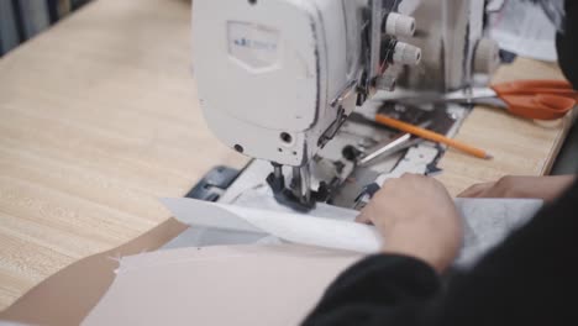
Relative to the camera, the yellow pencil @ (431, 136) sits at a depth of 128.9 cm.
